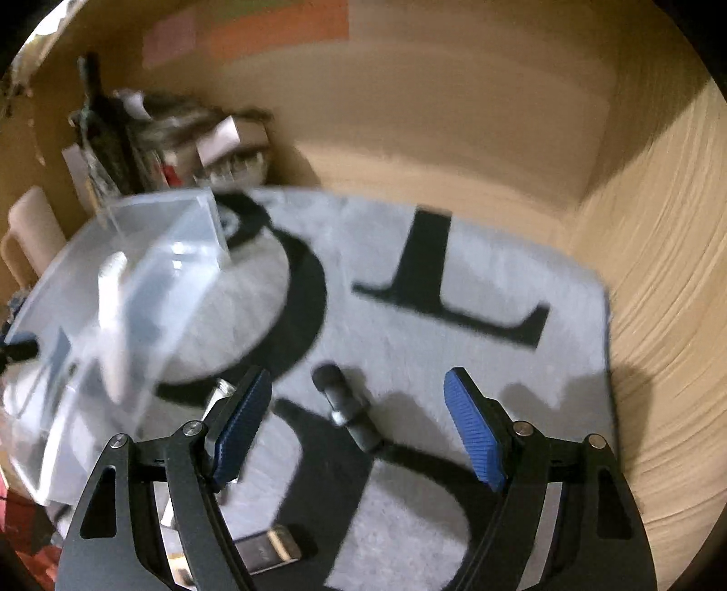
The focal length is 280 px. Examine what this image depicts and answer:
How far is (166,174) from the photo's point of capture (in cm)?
29.4

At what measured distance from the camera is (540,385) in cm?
17.0

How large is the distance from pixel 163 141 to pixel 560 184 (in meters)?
0.506

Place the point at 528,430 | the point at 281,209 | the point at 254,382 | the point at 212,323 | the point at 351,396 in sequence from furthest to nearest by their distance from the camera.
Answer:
the point at 281,209
the point at 212,323
the point at 351,396
the point at 254,382
the point at 528,430

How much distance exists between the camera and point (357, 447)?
0.491 feet

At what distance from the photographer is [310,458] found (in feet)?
0.472

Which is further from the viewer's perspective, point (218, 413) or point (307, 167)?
point (307, 167)

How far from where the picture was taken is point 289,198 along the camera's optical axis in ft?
1.050

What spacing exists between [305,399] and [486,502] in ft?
0.433

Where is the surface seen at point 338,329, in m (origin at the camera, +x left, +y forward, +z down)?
(0.013, 0.206, 0.020)

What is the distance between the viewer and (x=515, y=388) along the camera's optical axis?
0.171m

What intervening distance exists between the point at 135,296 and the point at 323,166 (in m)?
0.289

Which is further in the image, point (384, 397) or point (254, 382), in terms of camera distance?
point (384, 397)

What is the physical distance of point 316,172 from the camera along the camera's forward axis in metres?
0.365

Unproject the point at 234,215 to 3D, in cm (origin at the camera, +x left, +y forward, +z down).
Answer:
(14.4, 29.9, -10.2)

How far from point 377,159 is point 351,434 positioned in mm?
317

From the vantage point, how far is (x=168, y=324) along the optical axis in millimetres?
200
